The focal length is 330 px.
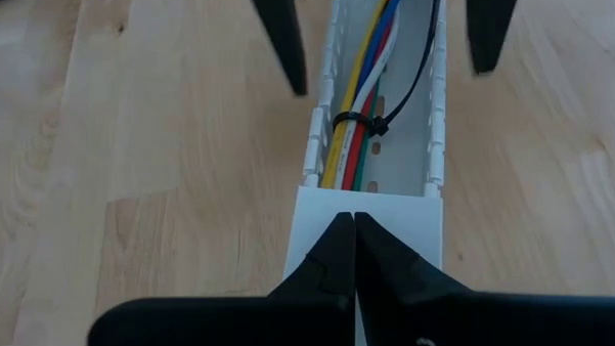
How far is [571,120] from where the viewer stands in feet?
0.490

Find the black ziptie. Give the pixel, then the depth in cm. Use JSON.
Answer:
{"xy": [358, 123], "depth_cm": 14.5}

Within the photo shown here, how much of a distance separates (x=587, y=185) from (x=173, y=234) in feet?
0.626

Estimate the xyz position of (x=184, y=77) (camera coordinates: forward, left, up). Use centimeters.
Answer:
(19.8, 7.2, 5.7)

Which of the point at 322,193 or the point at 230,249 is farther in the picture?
the point at 230,249

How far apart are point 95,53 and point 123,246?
13.0 cm

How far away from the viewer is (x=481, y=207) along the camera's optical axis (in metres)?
0.145

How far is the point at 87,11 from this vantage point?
0.757ft

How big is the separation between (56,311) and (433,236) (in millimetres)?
180

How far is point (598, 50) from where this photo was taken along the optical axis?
0.517ft

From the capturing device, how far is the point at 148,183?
18.0 centimetres

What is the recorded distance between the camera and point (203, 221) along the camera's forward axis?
167 millimetres

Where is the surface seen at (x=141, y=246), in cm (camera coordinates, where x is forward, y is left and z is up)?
(16.9, 8.3, -3.7)

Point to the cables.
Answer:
(358,72)

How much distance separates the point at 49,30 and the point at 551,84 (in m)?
0.309

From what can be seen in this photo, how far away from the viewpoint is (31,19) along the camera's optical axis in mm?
237

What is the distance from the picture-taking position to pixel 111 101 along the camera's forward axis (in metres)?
0.203

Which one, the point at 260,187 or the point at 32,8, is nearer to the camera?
the point at 260,187

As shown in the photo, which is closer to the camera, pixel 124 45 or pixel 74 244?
pixel 74 244
